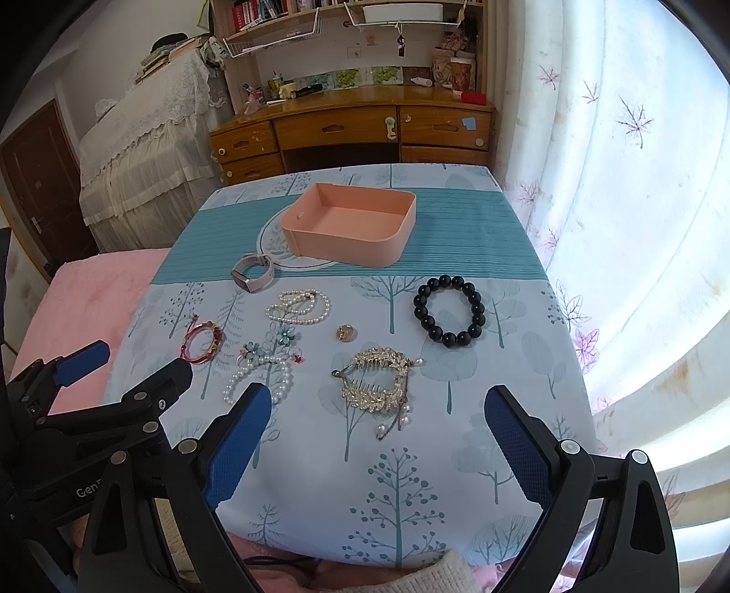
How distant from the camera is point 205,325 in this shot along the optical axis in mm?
329

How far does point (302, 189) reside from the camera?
20.60 inches

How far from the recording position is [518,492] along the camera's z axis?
7.54 inches

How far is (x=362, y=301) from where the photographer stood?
0.34 metres

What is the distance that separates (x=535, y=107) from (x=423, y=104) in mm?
436

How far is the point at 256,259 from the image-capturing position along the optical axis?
38.8cm

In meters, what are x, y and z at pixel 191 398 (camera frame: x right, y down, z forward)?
(-0.222, 0.101, 0.271)

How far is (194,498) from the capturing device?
47 mm

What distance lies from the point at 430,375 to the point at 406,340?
0.155ft

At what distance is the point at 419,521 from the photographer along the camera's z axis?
0.620 ft

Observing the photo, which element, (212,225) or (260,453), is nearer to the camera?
(260,453)

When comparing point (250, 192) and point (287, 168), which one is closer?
point (250, 192)

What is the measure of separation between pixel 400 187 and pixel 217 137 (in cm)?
102.0

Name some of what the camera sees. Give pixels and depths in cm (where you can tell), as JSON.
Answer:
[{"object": "gold hair comb", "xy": [381, 381], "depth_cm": 27.3}, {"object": "pearl necklace", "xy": [299, 307]}, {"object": "gold ring", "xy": [345, 332]}, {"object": "white curtain", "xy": [639, 182]}, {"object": "red cord bracelet", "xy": [203, 342]}, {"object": "empty pink box", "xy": [351, 224], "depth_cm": 42.6}]

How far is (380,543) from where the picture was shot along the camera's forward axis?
7.04 inches

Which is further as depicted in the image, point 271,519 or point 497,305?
point 497,305

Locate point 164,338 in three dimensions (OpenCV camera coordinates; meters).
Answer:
(-0.315, 0.036, 0.326)

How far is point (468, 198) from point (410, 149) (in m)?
0.63
